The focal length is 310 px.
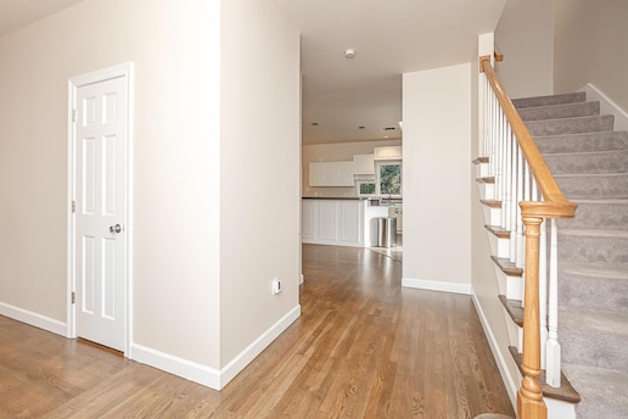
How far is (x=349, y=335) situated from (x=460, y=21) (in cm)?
289

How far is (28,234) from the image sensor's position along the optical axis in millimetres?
2671

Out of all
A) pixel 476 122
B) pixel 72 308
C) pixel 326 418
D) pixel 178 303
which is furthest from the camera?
pixel 476 122

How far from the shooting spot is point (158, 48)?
2.01 meters

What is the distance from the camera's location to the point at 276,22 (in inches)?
98.6

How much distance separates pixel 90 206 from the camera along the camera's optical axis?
7.67ft

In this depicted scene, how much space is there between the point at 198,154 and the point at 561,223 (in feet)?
8.00

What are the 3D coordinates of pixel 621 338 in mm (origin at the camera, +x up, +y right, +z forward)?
(-561, 1350, 1535)

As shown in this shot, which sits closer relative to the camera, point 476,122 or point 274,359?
point 274,359

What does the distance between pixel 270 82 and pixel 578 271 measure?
2337 mm

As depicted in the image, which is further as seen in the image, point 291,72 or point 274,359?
point 291,72

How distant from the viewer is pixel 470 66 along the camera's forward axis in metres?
3.70

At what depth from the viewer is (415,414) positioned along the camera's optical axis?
179 cm

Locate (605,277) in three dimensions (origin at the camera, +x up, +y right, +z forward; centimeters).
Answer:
(-35, 151, 179)

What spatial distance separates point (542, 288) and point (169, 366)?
84.1 inches

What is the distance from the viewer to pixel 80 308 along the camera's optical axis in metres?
2.43

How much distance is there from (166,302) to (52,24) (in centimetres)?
259

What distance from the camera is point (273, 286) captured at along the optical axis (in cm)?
256

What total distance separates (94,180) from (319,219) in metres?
5.30

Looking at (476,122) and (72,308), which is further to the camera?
(476,122)

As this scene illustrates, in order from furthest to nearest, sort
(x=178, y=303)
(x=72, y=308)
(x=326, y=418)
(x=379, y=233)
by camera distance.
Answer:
(x=379, y=233), (x=72, y=308), (x=178, y=303), (x=326, y=418)

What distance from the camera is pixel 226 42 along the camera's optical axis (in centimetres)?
190

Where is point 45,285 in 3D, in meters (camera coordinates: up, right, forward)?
(-0.66, -2.35, 2.60)
